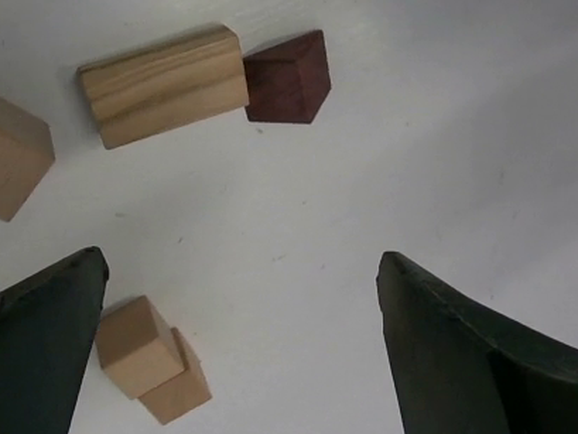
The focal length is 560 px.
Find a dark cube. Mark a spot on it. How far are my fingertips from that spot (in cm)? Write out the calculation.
Where the fingertips would meet: at (239, 261), depth ~ 14.9 cm
Dark cube: at (289, 78), depth ~ 22.4 cm
Forward = object depth - fingertip depth = 22.4 - 14.9 = 7.5 cm
Right of the fingertips ~ 1.7 cm
Down from the fingertips ~ -6.4 cm
Total distance = sqrt(forward**2 + right**2 + down**2) = sqrt(7.5**2 + 1.7**2 + (-6.4)**2) = 10.0 cm
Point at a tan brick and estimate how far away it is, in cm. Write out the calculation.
Pixel: (163, 85)
Edges: (89, 109), (243, 61)
Apparent size = sqrt((243 - 89)**2 + (109 - 61)**2) = 161 px
Actual size ~ 6.0 cm
Distance from the camera = focal length * actual size / apparent size = 560 * 6.0 / 161 = 20.9 cm
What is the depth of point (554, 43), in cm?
28.8
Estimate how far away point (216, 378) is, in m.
0.326
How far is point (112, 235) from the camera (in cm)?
24.8
